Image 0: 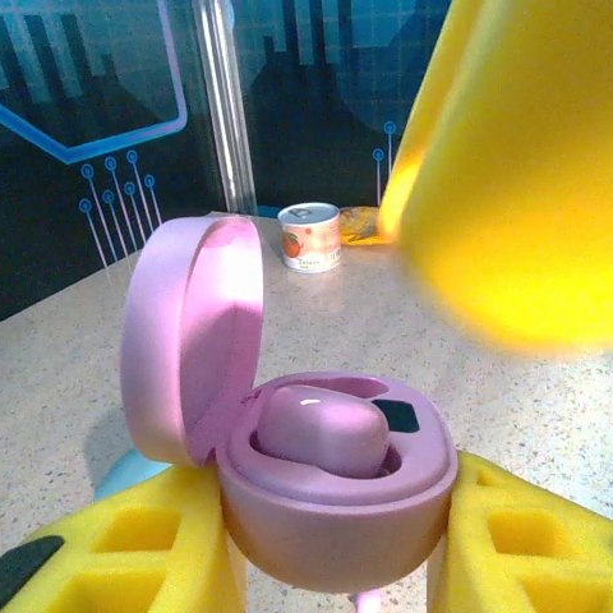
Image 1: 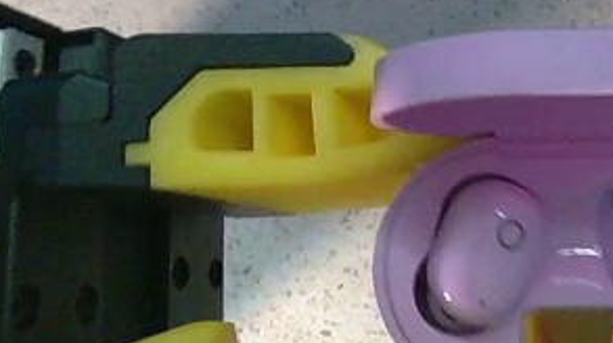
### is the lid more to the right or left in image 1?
right

